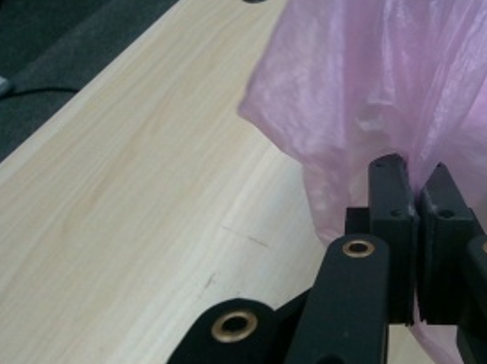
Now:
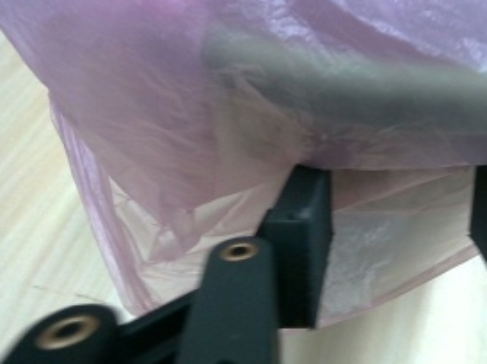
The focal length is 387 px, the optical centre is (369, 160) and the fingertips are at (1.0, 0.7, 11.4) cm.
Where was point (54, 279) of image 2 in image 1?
[235, 224]
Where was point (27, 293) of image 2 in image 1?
[219, 231]
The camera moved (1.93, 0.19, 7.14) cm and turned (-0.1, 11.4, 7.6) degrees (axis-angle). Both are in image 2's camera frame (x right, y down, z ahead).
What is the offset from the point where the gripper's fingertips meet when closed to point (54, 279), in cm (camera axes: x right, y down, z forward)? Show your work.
Same point in image 1: (235, 224)
Lens distortion: small
Without the rotation = (235, 224) rotated by (0.1, -11.4, -7.6) degrees = (152, 253)
Disparity in x = 152 - 54 = 98 px
Pixels from centre = 152 - 369 = -217 px
Depth = (focal length * move right - pixels from centre * move ahead) / disparity = (387 * 1.93 - (-217) * 7.14) / 98 = (746.91 - (-1549.38)) / 98 = 2296.29 / 98 = 23.4 cm
Right of the camera ≈ -19.3 cm
Down from the camera ≈ 7.4 cm
From the fingertips = (right, down, depth) - fingertips = (-19.3, 7.4, 23.4) - (1.0, 0.7, 11.4) = (-20.3, 6.7, 12.0) cm
Would the fingertips close on that exact spot? no
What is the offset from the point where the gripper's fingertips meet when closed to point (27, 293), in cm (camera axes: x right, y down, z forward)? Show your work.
Same point in image 1: (219, 231)
Lens distortion: small
Without the rotation = (219, 231) rotated by (0.1, -11.4, -7.6) degrees = (134, 264)
Disparity in x = 134 - 27 = 107 px
Pixels from centre = 134 - 369 = -235 px
Depth = (focal length * move right - pixels from centre * move ahead) / disparity = (387 * 1.93 - (-235) * 7.14) / 107 = (746.91 - (-1677.9)) / 107 = 2424.81 / 107 = 22.7 cm
Right of the camera ≈ -20.3 cm
Down from the camera ≈ 7.9 cm
From the fingertips = (right, down, depth) - fingertips = (-20.3, 7.9, 22.7) - (1.0, 0.7, 11.4) = (-21.3, 7.2, 11.3) cm
Would the fingertips close on that exact spot? no
